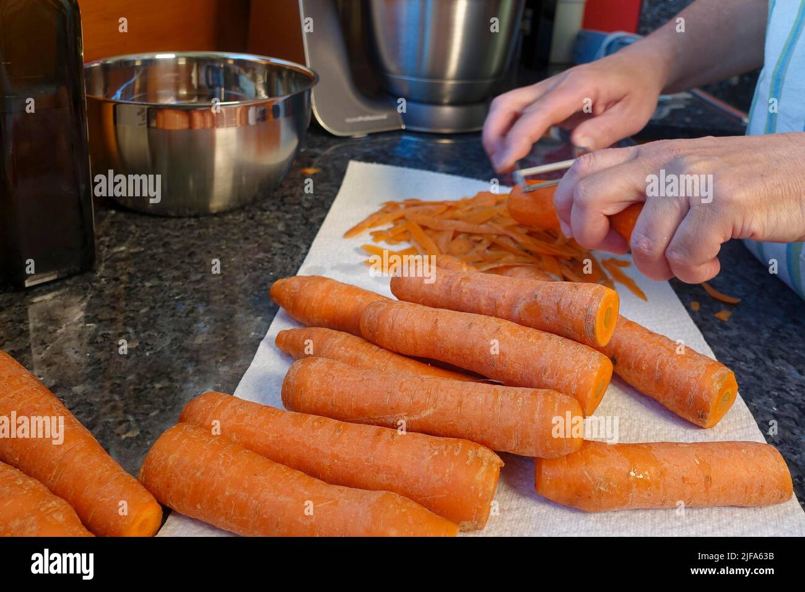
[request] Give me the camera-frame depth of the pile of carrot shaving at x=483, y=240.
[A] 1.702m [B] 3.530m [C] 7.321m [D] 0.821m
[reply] D
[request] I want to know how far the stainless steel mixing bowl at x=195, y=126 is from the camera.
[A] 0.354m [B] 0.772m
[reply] B
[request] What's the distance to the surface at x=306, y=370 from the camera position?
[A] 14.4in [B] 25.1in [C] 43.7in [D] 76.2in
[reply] B
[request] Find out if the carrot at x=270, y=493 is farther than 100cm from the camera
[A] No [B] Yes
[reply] A
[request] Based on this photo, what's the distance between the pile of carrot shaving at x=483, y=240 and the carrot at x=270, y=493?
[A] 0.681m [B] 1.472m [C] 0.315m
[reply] C
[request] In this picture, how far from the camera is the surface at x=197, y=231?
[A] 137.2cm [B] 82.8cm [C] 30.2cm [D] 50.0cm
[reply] B
